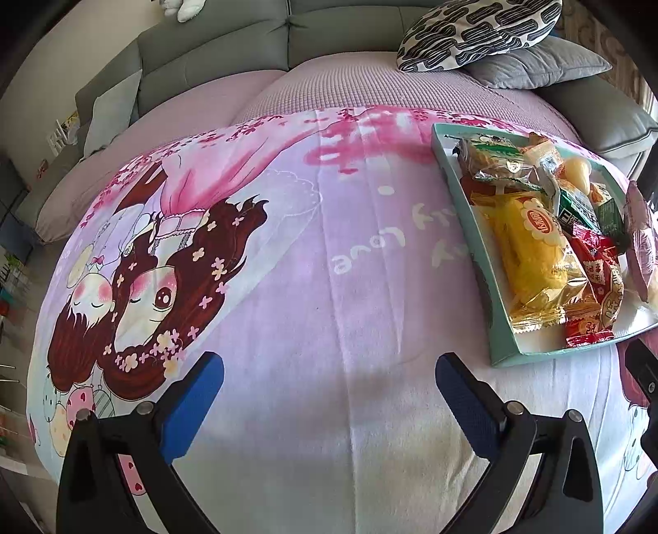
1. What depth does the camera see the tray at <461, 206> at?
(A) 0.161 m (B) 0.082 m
(A)
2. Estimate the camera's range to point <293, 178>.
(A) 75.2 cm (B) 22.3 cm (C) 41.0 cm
(B)
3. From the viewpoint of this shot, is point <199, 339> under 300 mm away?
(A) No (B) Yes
(B)
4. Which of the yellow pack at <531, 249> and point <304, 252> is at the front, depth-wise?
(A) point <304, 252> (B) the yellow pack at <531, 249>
(B)
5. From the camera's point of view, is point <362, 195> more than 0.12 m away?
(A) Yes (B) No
(A)
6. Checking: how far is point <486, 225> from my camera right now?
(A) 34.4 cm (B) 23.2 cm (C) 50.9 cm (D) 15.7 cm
(D)
